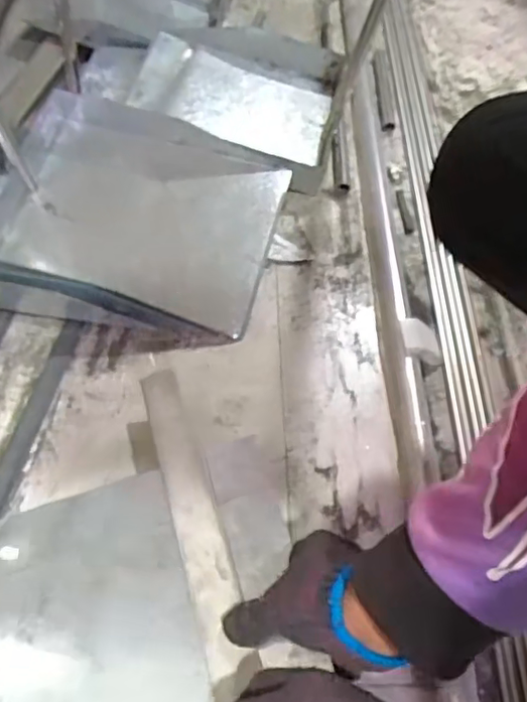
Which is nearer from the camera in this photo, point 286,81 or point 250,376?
point 250,376

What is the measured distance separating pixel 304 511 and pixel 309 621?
6.69 inches

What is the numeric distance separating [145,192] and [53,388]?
0.278m

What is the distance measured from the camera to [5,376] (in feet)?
2.068

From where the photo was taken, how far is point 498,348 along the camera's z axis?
0.681 meters

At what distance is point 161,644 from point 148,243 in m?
0.445

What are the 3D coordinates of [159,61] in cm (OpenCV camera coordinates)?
(-15.8, -43.9, 88.7)

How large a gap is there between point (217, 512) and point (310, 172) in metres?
0.484

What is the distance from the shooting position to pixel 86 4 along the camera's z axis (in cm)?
117.3

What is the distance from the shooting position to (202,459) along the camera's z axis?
52.9cm

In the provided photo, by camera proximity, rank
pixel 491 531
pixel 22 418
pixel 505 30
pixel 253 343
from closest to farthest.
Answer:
pixel 491 531 → pixel 22 418 → pixel 253 343 → pixel 505 30

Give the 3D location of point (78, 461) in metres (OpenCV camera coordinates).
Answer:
(-0.181, 0.108, 0.573)

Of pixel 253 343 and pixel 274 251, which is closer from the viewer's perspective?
pixel 253 343

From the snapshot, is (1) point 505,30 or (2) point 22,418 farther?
(1) point 505,30

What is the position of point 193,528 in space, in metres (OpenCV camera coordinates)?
(-0.059, 0.151, 0.503)

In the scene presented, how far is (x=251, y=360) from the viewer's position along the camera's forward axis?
65.3 centimetres

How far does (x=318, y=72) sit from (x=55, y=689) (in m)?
0.893

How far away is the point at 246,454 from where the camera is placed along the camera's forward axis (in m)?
0.537

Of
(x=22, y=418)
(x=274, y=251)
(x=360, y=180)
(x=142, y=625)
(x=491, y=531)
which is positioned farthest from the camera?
(x=360, y=180)

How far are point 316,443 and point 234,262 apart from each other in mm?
237

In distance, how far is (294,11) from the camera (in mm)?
1165

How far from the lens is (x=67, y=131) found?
0.774 metres

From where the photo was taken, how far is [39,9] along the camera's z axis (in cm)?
126.7
